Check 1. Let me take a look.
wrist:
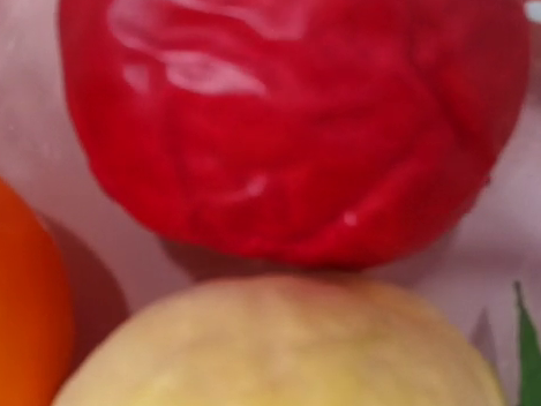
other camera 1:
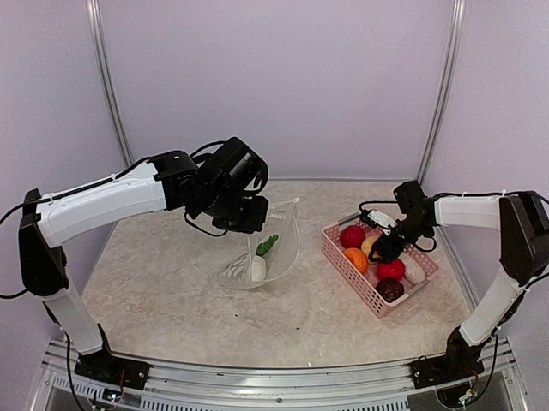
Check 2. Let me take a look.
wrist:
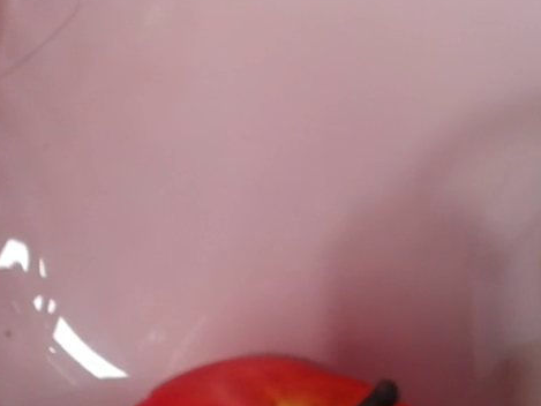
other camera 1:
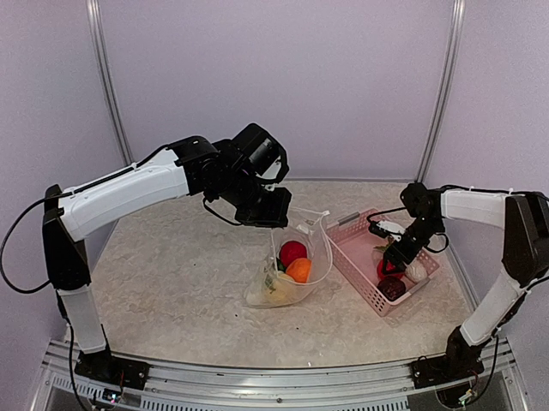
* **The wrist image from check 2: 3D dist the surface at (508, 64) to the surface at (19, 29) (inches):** 4.2
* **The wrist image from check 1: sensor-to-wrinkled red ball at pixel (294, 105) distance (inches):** 2.7
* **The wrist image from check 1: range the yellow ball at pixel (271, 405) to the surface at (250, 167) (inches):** 1.1
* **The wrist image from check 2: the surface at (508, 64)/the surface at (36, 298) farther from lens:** surface at (36, 298)
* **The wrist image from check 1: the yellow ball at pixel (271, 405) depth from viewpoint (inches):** 2.3
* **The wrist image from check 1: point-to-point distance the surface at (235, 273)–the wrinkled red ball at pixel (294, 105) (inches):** 2.7
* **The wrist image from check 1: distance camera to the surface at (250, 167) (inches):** 2.9
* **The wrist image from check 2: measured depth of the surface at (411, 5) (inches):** 4.5
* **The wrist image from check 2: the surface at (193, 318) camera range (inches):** 5.1
